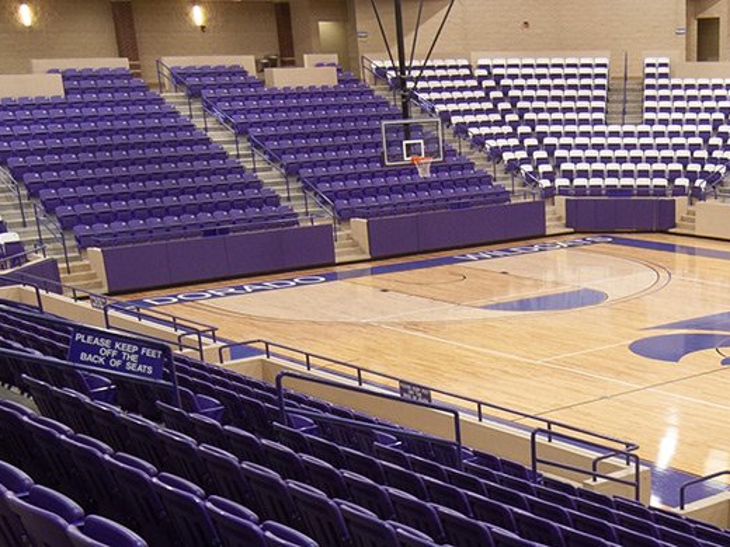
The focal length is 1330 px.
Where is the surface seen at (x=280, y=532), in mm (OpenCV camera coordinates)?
(-276, 955, 5069)

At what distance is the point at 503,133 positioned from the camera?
80.5 feet

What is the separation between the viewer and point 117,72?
2486 cm

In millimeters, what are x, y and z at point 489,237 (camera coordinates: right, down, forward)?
(2073, -569, 21261)

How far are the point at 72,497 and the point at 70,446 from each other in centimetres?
38

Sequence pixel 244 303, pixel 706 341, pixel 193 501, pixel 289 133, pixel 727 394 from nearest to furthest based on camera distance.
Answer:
pixel 193 501 → pixel 727 394 → pixel 706 341 → pixel 244 303 → pixel 289 133

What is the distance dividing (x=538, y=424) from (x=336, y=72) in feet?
54.3

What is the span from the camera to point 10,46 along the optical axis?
86.9 ft

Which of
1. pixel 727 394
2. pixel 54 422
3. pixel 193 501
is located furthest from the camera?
pixel 727 394

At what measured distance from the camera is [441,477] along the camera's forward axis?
24.0 ft

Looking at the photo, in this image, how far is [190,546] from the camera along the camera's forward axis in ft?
17.2

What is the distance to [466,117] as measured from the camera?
992 inches

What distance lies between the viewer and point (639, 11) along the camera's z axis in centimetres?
2658

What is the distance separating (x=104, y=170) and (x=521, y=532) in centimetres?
1552

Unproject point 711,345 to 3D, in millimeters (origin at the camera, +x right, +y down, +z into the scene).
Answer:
(3582, 747, 13296)

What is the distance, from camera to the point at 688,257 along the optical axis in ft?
63.4

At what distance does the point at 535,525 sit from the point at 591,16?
72.7 feet

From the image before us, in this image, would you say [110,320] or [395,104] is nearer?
[110,320]

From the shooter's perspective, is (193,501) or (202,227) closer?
(193,501)

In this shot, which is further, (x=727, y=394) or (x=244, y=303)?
(x=244, y=303)

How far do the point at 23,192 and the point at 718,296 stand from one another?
33.2ft

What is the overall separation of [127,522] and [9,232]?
13848 mm

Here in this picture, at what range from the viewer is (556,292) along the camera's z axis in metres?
16.8
